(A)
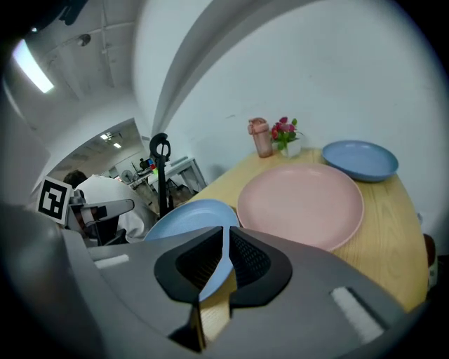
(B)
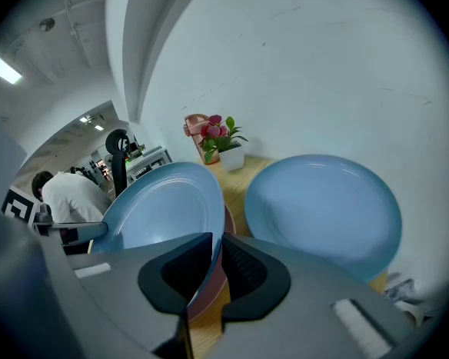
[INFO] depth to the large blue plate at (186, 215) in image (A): 27cm.
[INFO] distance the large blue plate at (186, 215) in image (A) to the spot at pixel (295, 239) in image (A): 26cm.
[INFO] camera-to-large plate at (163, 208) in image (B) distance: 17cm.
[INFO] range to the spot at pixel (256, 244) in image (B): 8cm.
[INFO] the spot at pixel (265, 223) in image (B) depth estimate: 15cm.
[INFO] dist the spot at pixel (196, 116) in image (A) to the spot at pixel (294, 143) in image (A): 79cm.
